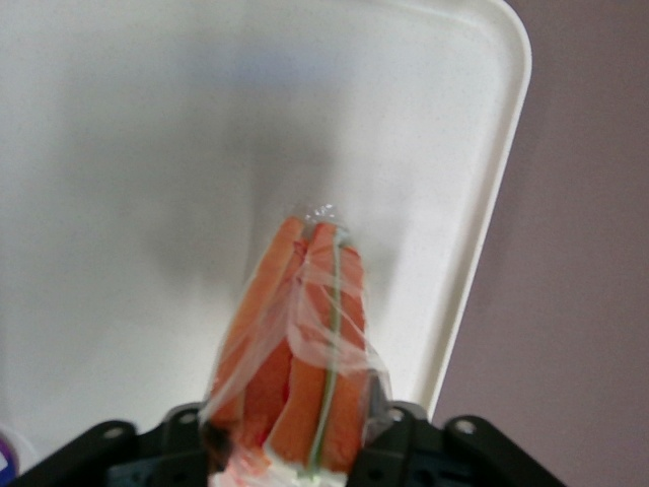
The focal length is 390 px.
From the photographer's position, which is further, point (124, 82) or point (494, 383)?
point (494, 383)

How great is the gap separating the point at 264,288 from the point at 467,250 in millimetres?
113

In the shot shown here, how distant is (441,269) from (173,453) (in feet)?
0.50

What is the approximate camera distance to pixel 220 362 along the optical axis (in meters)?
0.12

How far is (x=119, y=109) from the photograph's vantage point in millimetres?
186

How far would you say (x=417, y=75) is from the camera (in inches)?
7.37

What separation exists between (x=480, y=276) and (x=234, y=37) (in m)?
0.17

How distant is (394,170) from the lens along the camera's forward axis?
19.4 centimetres

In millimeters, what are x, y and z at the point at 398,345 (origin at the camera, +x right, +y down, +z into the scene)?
(37, 54, 208)

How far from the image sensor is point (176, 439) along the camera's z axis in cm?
9.7

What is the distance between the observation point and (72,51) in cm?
18.2

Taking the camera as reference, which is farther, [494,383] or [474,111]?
[494,383]

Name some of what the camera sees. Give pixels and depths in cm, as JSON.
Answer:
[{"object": "sandwich", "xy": [305, 346], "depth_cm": 11.7}, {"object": "tray", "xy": [153, 152], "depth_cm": 18.9}]

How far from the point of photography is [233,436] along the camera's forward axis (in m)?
0.10

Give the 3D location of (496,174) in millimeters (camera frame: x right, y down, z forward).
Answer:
(83, -35, 194)

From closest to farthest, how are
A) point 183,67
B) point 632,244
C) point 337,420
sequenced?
1. point 337,420
2. point 183,67
3. point 632,244

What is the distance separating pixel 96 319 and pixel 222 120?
0.398 feet

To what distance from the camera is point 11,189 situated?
0.19m
